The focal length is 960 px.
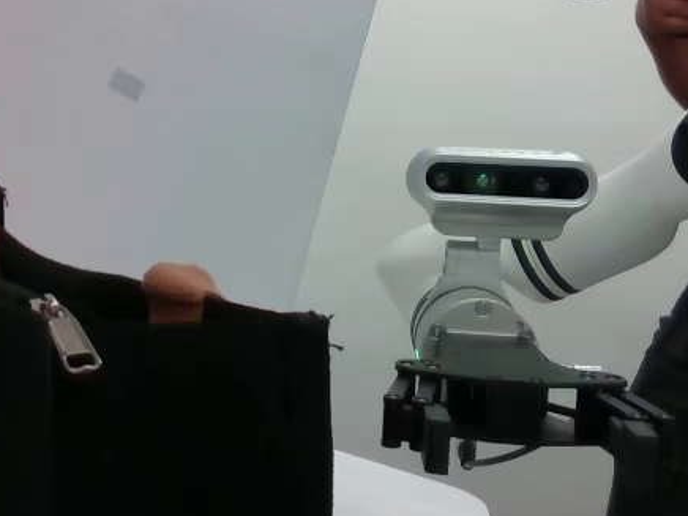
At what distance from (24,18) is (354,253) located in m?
1.222

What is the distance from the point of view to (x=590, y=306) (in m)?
2.104

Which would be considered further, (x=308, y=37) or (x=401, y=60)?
(x=401, y=60)

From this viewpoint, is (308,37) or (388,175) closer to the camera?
(308,37)

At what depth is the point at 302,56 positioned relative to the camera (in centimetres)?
87.3

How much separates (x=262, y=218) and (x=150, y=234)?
10.4 centimetres

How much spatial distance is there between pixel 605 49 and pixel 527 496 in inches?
38.72

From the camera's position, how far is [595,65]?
1972 mm

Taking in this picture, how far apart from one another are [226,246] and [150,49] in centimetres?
19.2

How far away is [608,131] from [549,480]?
0.780 meters

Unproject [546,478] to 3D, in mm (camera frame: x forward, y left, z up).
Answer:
(2183, -447, -489)

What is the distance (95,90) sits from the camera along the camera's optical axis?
85.8 cm

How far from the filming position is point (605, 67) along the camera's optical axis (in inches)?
77.72

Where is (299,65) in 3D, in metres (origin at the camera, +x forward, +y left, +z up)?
(0.874, 0.041, 0.177)

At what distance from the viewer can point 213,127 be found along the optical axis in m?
0.873

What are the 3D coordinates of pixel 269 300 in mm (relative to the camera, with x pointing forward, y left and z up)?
(900, 70, -40)

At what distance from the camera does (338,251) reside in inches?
79.00

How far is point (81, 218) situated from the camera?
868 millimetres

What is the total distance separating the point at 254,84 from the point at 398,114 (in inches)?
44.03

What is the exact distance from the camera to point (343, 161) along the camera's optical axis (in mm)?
1976
